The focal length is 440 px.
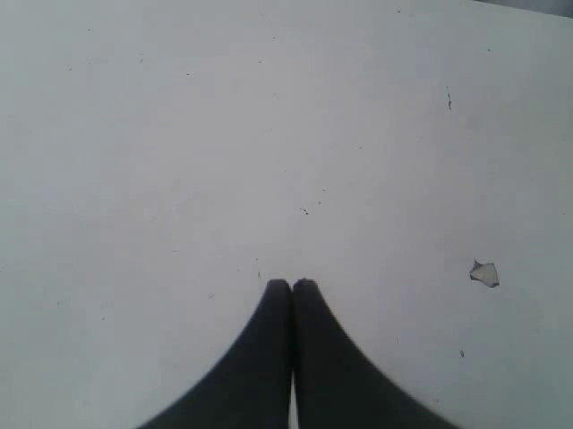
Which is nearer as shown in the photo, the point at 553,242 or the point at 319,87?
the point at 553,242

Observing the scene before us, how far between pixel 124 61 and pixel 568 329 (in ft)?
1.431

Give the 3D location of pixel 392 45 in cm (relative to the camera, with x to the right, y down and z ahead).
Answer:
(12.4, -17.2, 51.0)

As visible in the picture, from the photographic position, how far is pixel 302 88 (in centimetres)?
44.1

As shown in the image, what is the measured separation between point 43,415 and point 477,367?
24.9 centimetres

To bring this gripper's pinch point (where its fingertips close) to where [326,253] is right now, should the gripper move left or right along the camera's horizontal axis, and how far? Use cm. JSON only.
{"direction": "right", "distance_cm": 2.8}

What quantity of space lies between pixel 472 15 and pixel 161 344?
548 millimetres

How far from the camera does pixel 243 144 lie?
0.382 metres

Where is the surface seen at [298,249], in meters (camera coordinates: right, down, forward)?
(0.010, 0.040, 0.317)

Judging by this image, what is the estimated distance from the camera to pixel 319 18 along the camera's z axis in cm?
53.3

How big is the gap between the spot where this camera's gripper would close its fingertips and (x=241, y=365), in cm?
4.4

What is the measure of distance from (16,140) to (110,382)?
0.720 ft

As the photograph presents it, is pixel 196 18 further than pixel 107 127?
Yes

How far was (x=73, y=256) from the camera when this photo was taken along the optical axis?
297 mm

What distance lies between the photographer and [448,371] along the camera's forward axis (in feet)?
0.882

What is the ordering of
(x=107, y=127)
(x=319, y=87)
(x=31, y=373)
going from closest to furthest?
1. (x=31, y=373)
2. (x=107, y=127)
3. (x=319, y=87)

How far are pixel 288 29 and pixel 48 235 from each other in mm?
342

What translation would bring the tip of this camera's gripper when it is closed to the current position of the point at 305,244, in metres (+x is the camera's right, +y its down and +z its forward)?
(0.013, 0.004, 0.201)

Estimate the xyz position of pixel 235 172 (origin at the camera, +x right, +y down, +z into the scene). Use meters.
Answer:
(-0.040, -0.018, 0.360)

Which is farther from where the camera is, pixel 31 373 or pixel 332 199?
pixel 332 199

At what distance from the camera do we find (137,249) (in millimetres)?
304

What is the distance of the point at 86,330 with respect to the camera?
26.6 cm

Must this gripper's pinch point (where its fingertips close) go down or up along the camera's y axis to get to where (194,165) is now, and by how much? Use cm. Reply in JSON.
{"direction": "up", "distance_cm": 5.6}

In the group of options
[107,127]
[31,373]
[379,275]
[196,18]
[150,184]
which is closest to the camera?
[31,373]

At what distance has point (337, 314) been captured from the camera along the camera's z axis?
0.941 feet

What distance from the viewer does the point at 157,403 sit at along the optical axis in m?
0.244

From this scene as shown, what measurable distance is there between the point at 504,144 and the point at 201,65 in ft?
0.994
